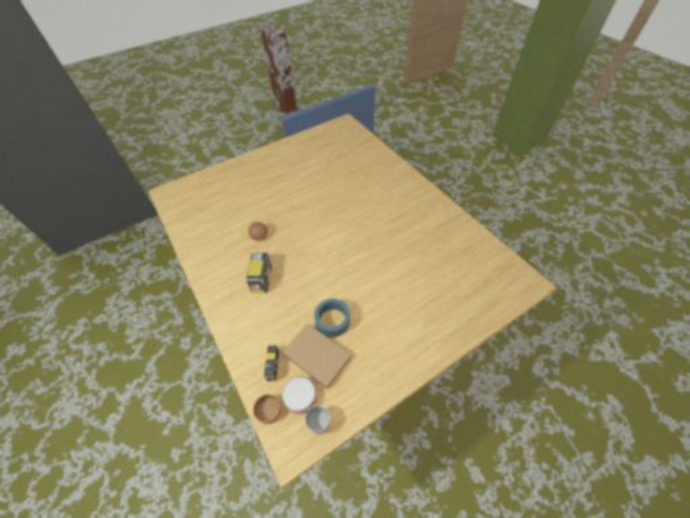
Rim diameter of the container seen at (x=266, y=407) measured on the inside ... 63mm
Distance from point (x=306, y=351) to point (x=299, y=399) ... 128mm
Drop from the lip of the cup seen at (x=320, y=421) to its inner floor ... 44mm
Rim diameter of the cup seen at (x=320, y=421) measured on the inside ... 56mm
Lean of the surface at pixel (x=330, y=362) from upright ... 90 deg
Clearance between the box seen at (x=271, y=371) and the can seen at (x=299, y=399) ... 34mm
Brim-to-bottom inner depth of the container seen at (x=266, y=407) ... 32mm
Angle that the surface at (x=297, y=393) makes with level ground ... 0 deg
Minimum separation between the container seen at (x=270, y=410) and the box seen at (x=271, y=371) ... 39mm
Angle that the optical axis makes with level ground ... 54 deg
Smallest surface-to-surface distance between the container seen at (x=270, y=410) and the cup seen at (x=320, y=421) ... 68mm
